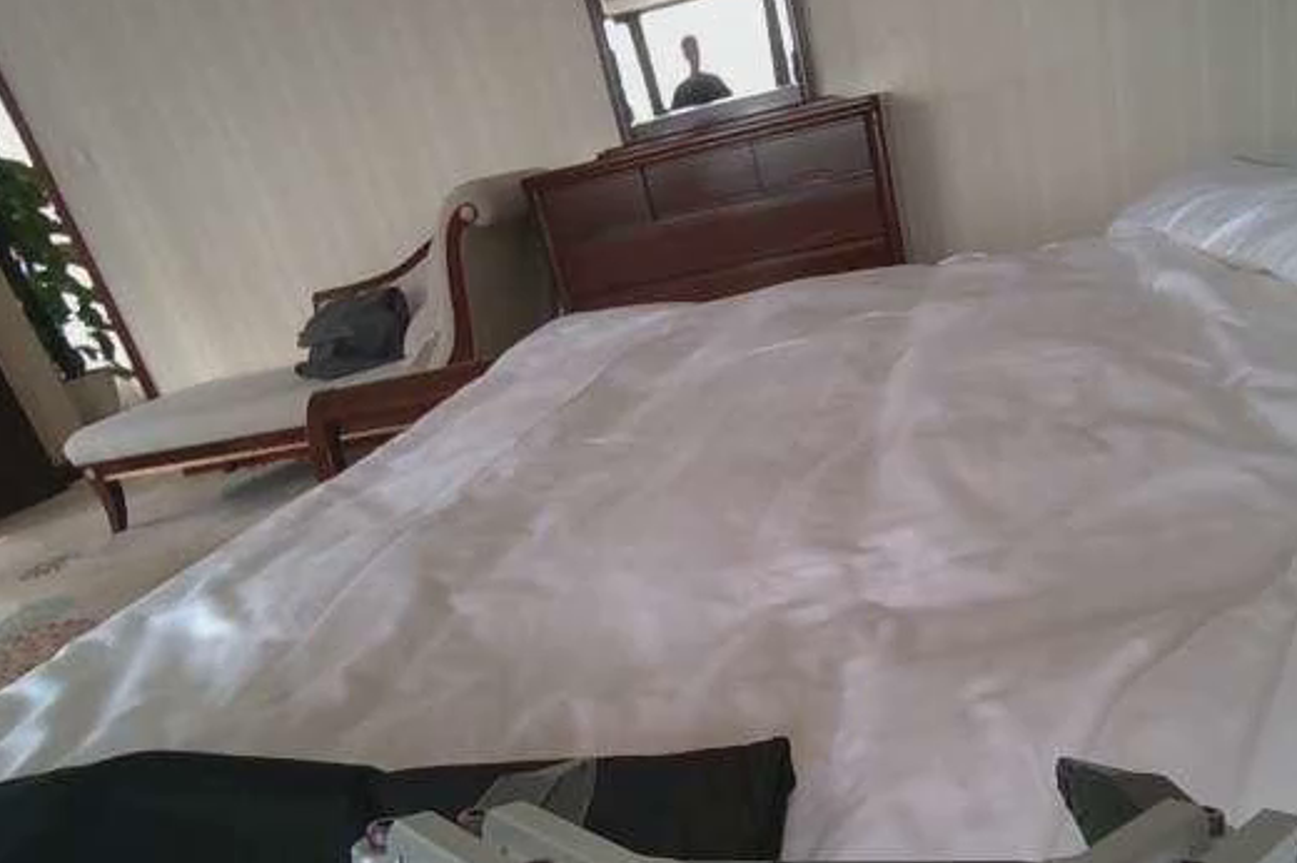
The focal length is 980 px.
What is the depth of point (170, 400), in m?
3.758
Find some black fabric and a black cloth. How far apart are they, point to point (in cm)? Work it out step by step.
Black fabric: at (352, 335), depth ≈ 336.6 cm
Black cloth: at (702, 86), depth ≈ 332.7 cm
Offset in the image plane ≈ 147.8 cm
Depth offset = 336.6 - 332.7 = 3.9 cm
Total distance = √(offset in the image plane² + depth offset²) = √(147.8² + 3.9²) = 147.9 cm
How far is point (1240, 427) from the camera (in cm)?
68.3
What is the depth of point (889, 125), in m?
3.333
